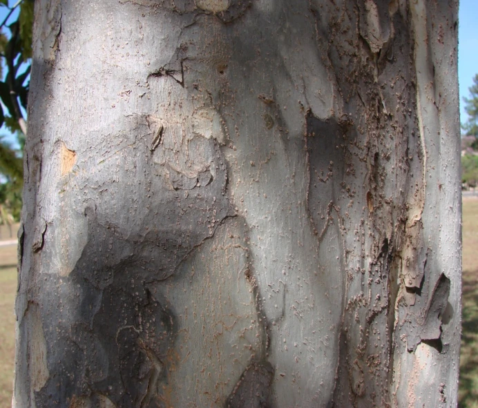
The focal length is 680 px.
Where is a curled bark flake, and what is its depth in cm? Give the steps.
Location: (430, 317)
Opposite edges: (414, 351), (447, 277)
Span in the image = sqrt((447 - 414)**2 + (351 - 277)**2) = 81 px
True span ~ 6.5 cm
Depth = focal length * true span / span in the image = 680 * 6.5 / 81 = 54.6 cm
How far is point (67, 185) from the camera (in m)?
0.47
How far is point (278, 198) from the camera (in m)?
0.47
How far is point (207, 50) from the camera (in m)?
0.46
